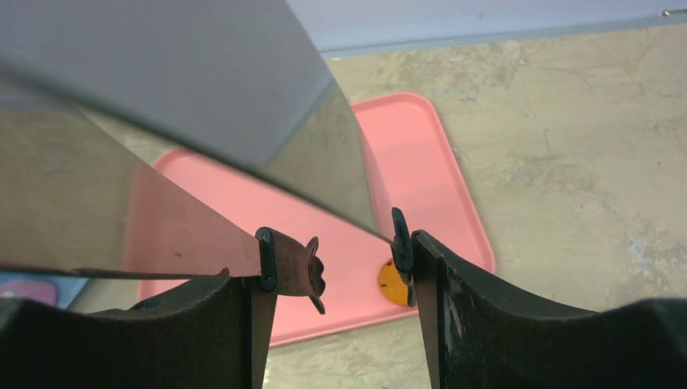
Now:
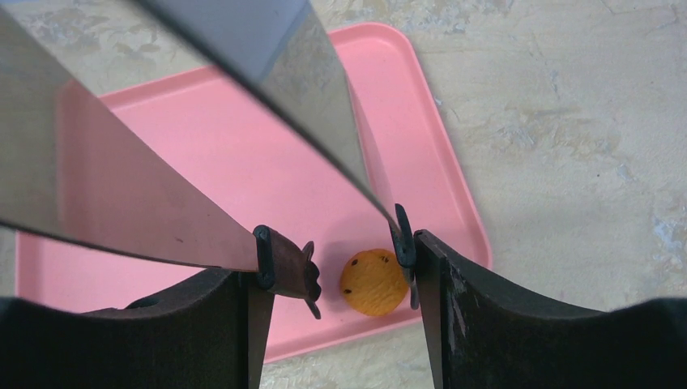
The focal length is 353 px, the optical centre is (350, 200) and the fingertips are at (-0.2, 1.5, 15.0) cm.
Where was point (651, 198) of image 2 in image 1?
[626, 224]
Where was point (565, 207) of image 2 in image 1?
[555, 229]
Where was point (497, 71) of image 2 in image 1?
[500, 128]
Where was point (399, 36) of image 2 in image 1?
[425, 102]
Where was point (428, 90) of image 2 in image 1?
[447, 141]
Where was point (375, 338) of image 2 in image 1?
[404, 323]
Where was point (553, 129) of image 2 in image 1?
[545, 171]
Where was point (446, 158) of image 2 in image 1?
[461, 191]
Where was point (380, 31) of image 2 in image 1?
[411, 98]
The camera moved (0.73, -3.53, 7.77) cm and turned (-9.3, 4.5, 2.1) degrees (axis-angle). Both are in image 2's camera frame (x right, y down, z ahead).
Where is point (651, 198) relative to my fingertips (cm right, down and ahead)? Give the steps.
Match in image 1: (626, 224)
Lens distortion: small
With the camera's turn undone = (626, 224) rotated by (9.3, -4.5, -2.1) degrees = (585, 158)
Disparity in x = 585 - 651 = -66 px
Pixels from centre = 585 - 350 = 235 px
Depth = (focal length · move right - pixels from centre · move ahead) / disparity = (353 · 0.73 - 235 · 7.77) / (-66) = (257.69 - 1825.95) / (-66) = -1568.26 / (-66) = 23.8 cm
Right of the camera ≈ 20.7 cm
Down from the camera ≈ -0.2 cm
From the fingertips = (right, down, depth) - fingertips = (20.7, -0.2, 23.8) - (-0.2, 1.5, 15.0) = (20.9, -1.7, 8.8) cm
Is that point where the fingertips would close? no
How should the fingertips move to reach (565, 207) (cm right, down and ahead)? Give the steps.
Match in image 1: (555, 229)
Lens distortion: small
With the camera's turn undone = (555, 229) rotated by (9.3, -4.5, -2.1) degrees = (520, 165)
Disparity in x = 520 - 565 = -45 px
Pixels from centre = 520 - 350 = 170 px
Depth = (focal length · move right - pixels from centre · move ahead) / disparity = (353 · 0.73 - 170 · 7.77) / (-45) = (257.69 - 1320.9) / (-45) = -1063.21 / (-45) = 23.6 cm
Right of the camera ≈ 14.6 cm
Down from the camera ≈ 0.4 cm
From the fingertips = (right, down, depth) - fingertips = (14.6, 0.4, 23.6) - (-0.2, 1.5, 15.0) = (14.8, -1.1, 8.6) cm
Is that point where the fingertips would close? no
